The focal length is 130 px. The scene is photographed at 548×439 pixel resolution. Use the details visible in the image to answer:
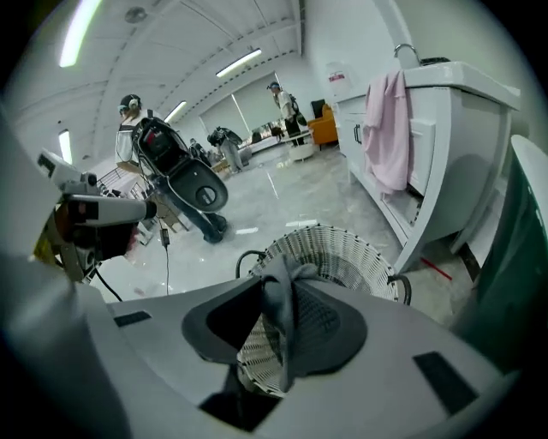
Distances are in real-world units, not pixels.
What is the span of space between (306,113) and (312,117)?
26.0cm

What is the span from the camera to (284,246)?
1.534 feet

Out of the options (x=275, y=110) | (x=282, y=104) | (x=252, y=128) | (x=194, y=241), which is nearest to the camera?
(x=194, y=241)

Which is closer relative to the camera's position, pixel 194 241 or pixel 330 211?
pixel 330 211

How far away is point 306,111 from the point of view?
341.4 centimetres

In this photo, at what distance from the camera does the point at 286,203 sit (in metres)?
1.35

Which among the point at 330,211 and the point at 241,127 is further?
the point at 241,127

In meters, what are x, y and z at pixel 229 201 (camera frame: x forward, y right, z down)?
(2.041, -0.713, -0.250)

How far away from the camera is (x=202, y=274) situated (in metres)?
1.02

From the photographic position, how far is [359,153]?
0.74 metres

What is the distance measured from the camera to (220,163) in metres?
3.46

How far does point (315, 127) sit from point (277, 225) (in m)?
2.06

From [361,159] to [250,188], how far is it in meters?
1.71

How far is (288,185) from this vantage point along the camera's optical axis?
1.65m

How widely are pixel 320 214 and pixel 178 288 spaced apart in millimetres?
1480

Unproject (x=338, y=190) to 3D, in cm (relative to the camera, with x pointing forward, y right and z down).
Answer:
(116.1, 62.3, -24.7)

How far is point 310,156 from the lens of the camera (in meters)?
2.23
